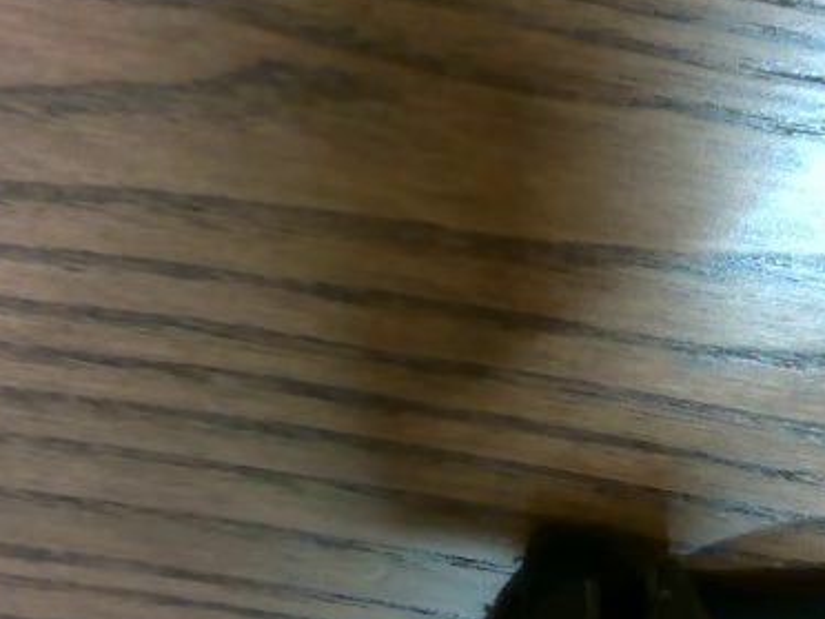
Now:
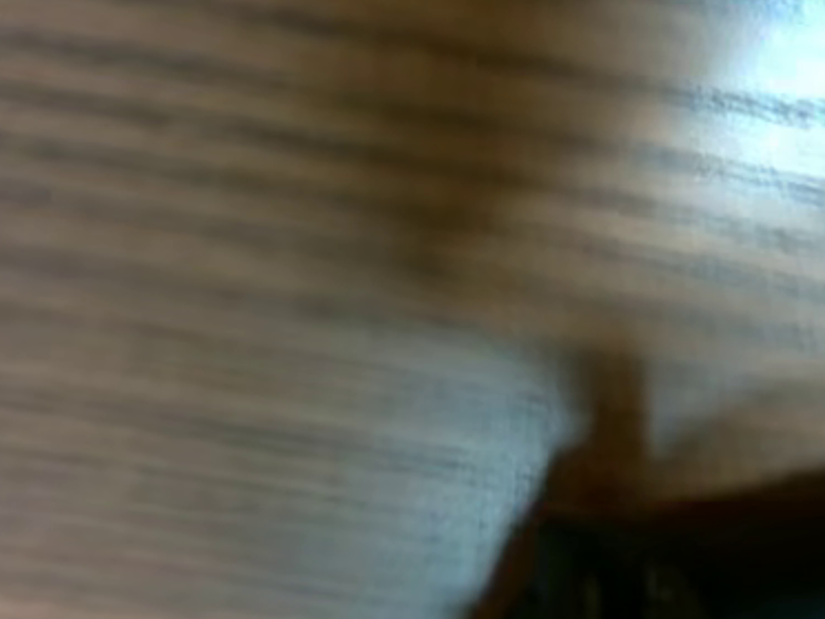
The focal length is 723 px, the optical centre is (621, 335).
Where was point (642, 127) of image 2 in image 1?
[646, 377]
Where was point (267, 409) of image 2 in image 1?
out of view
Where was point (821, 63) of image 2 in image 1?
[813, 319]
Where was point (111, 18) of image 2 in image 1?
[167, 291]
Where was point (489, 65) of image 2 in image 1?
[503, 326]
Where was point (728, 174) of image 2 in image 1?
[730, 417]
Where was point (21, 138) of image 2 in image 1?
[76, 392]
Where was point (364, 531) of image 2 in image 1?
out of view
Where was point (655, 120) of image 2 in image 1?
[659, 371]
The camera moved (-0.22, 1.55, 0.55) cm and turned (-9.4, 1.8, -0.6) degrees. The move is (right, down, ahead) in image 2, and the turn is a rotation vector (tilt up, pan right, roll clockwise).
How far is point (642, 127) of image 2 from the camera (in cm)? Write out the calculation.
In image 1: (646, 377)
Lens distortion: small
With the camera's turn undone = (646, 377) rotated by (9.4, -1.8, 0.6) degrees = (623, 258)
Shift in y = 258 - 127 = 131 px
Pixels from centre = 258 - 335 = -77 px
Depth = (focal length * move down - pixels from centre * move ahead) / shift = (723 * 1.55 - (-77) * 0.55) / 131 = (1120.65 - (-42.35)) / 131 = 1163 / 131 = 8.9 cm
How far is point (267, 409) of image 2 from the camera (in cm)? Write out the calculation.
In image 1: out of view, so can't triangulate
Depth ~ 10.3 cm
